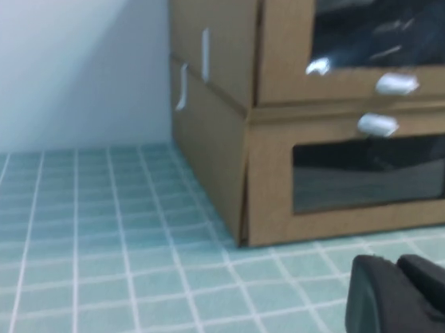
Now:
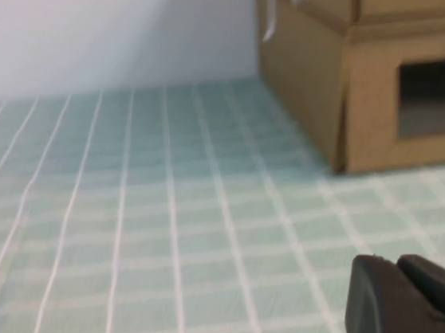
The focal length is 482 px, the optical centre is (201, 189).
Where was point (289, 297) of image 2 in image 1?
out of view
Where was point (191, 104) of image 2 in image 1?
[103, 170]
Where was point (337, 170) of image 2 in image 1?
[240, 244]
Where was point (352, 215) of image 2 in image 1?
[252, 289]
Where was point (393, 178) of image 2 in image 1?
[290, 251]
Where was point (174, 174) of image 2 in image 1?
[79, 245]
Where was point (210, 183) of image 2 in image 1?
[118, 255]
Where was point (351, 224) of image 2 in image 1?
[250, 298]
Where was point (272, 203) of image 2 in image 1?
[177, 276]
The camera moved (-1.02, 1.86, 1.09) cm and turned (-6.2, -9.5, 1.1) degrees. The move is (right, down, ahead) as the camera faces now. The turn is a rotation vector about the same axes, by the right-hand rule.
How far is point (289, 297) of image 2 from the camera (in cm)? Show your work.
Same point in image 1: out of view, so can't triangulate
Depth by eye ≈ 32.2 cm
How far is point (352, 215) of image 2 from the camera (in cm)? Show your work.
Same point in image 1: (252, 289)
Lens distortion: small
Without the rotation = (252, 289) rotated by (6.2, 9.5, -1.1) degrees = (335, 236)
Shift in y = 236 − 215 = 21 px
Pixels from centre = 236 − 189 = 47 px
Depth = (focal length × move down − pixels from centre × move ahead) ÷ shift = (482 × 1.86 − 47 × 1.09) ÷ 21 = (896.52 − 51.23) ÷ 21 = 845.29 ÷ 21 = 40.3 cm
